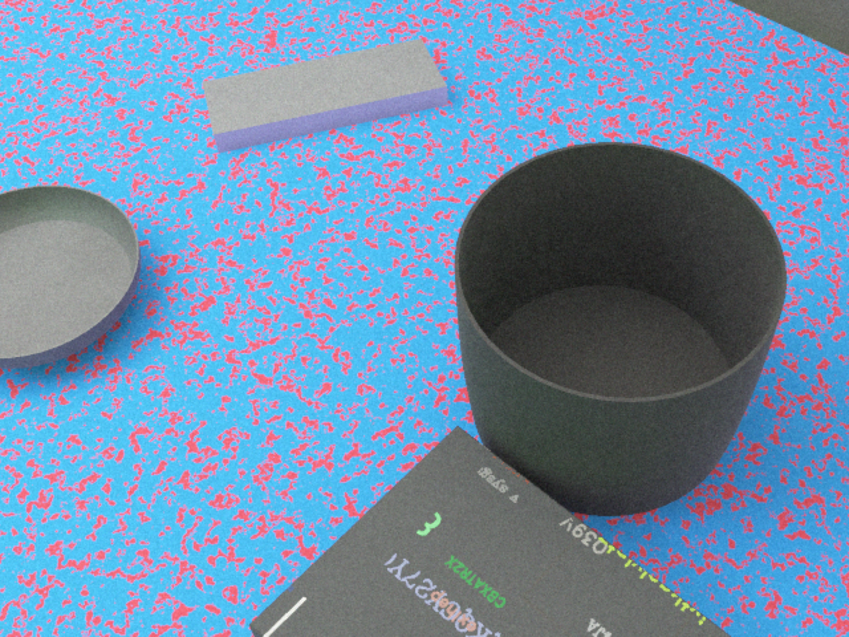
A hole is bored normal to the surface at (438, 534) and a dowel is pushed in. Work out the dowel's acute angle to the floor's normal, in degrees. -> approximately 0 degrees
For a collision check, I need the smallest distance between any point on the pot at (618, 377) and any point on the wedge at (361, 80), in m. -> approximately 0.166m
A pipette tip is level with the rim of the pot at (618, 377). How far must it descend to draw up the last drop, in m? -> approximately 0.106m
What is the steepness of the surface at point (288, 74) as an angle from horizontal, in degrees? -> approximately 13 degrees
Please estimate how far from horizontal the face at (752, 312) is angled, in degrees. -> approximately 88 degrees
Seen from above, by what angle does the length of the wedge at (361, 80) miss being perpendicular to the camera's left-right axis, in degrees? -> approximately 80 degrees
